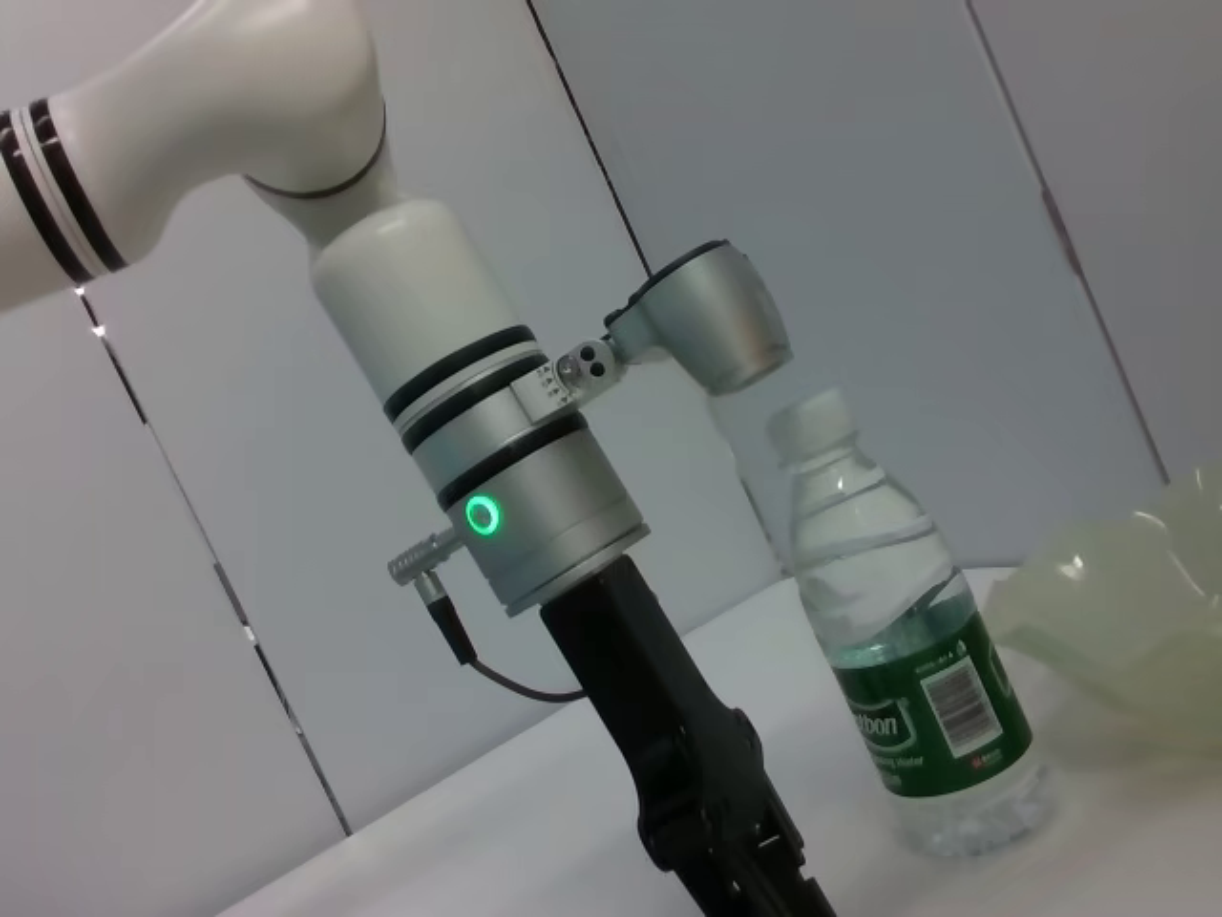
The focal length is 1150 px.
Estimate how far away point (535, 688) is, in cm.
87.9
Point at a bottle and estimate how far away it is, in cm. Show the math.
Location: (888, 602)
Endpoints: (802, 404), (995, 847)
Size in the image = sqrt((995 - 802)^2 + (847 - 404)^2) = 483 px
True size ≈ 17.4 cm
Depth = focal length * true size / size in the image = 1150 * 17.4 / 483 = 41.4 cm
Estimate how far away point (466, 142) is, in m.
0.901
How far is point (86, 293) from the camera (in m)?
0.795
